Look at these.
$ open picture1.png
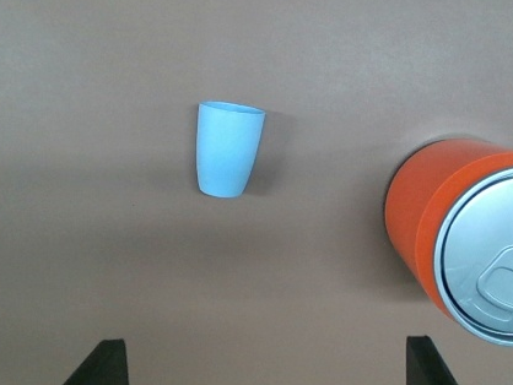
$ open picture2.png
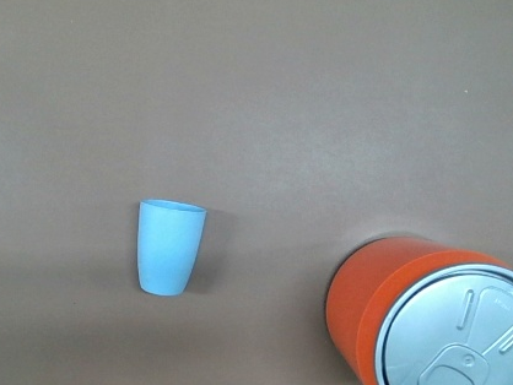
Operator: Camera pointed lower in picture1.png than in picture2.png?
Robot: Yes.
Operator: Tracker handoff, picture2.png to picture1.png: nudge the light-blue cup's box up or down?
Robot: Up.
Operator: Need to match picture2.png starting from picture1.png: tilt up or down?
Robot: Up.
